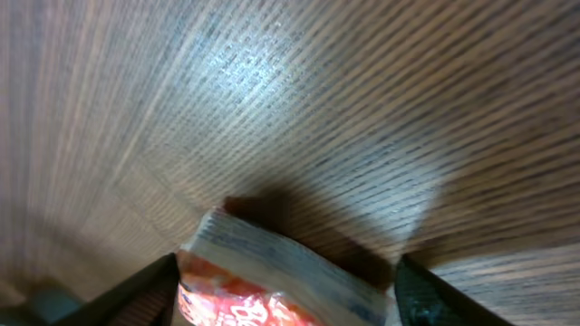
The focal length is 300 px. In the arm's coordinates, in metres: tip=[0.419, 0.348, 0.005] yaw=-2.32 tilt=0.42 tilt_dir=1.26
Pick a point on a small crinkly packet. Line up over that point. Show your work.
Small crinkly packet: pixel (258, 282)
Going straight down, the gripper lands at: (286, 269)
Gap right in the picture ≈ -0.006 m
Gap up in the picture ≈ 0.003 m
Picture right, in the arm's axes = (cos(yaw), sin(yaw)) = (cos(-2.32), sin(-2.32)) = (-0.681, -0.732)
Picture up, in the arm's axes = (-sin(yaw), cos(yaw)) = (0.732, -0.681)
Move = gap right * picture right + gap up * picture up = -0.006 * (-0.681, -0.732) + 0.003 * (0.732, -0.681) = (0.006, 0.002) m
Goal = tip + move = (0.419, 0.348) + (0.006, 0.002) = (0.425, 0.350) m
Distance to move = sqrt(0.006^2 + 0.002^2) = 0.006 m
Already lined up (within 0.02 m)? 0.006 < 0.02, so yes
